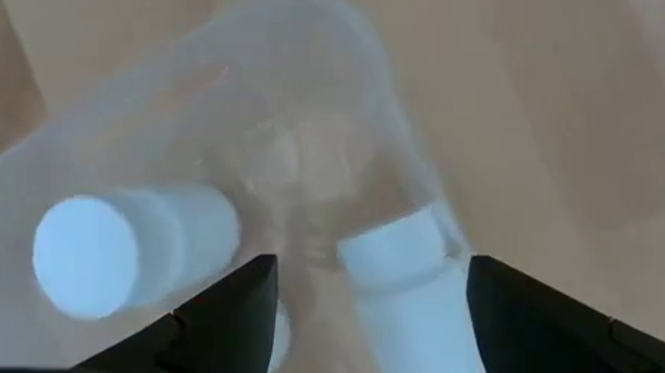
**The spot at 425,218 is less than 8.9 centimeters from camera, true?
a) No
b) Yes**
a) No

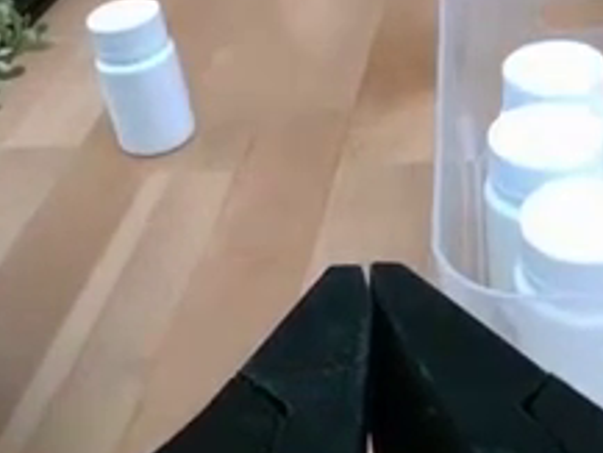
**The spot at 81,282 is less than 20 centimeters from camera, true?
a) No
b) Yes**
a) No

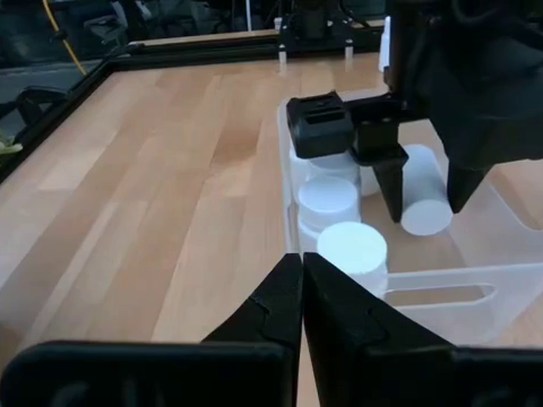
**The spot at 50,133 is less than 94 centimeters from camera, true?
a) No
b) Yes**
b) Yes

